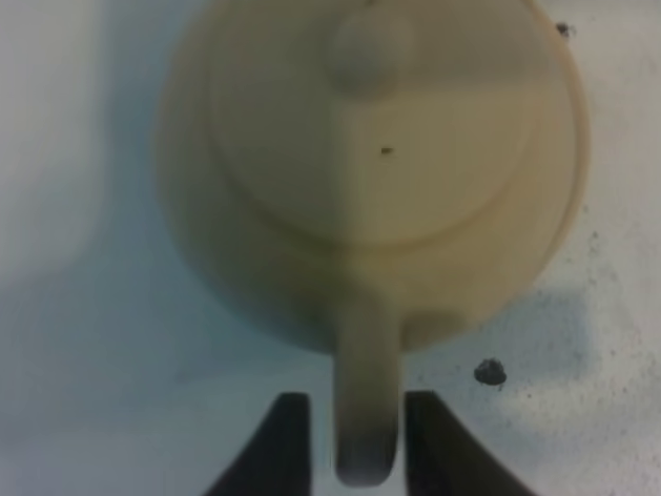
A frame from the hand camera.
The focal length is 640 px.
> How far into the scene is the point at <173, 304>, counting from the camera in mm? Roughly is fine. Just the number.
177
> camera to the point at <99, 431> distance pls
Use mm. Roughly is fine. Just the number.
175
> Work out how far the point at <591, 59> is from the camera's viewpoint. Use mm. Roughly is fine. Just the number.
181
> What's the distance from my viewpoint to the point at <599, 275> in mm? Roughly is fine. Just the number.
178
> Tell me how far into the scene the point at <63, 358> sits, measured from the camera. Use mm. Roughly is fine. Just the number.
177
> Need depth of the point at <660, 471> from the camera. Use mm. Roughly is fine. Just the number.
174
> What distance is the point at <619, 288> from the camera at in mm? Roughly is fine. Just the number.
178
